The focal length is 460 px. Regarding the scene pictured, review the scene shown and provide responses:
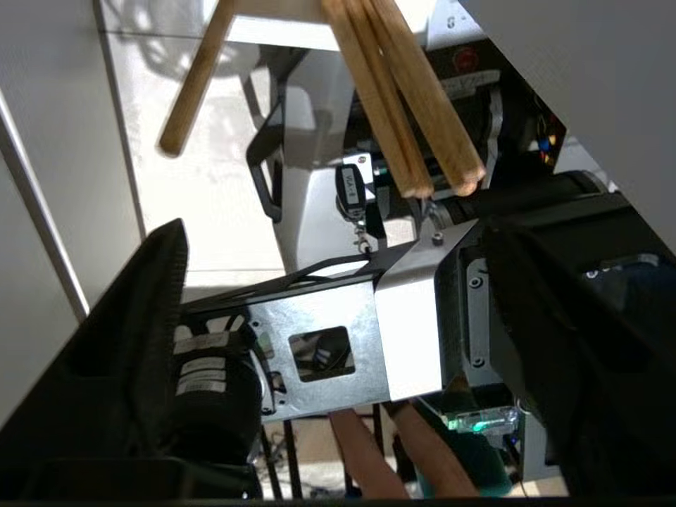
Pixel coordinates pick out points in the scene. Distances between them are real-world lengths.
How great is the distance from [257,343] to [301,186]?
29.6 centimetres

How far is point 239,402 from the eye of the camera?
1.152 ft

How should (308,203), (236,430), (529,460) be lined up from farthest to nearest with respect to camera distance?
(308,203), (529,460), (236,430)

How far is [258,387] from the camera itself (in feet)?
1.27

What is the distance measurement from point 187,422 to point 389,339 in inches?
7.04

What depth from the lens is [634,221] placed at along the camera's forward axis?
375 mm

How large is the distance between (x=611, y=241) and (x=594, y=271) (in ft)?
0.10

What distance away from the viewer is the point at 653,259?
1.158 feet

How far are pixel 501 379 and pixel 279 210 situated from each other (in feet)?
1.28

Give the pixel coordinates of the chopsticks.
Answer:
(429, 105)

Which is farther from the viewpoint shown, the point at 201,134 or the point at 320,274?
the point at 201,134

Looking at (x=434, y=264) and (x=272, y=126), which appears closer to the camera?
(x=434, y=264)

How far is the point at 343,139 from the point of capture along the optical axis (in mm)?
594

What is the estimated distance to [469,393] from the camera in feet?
1.55

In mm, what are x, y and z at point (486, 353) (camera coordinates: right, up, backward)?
(135, -93, -437)

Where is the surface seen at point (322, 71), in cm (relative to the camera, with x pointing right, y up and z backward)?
(-2.0, 21.1, -53.5)

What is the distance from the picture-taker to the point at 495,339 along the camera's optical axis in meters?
0.42

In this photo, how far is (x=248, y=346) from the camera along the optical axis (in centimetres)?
38.5
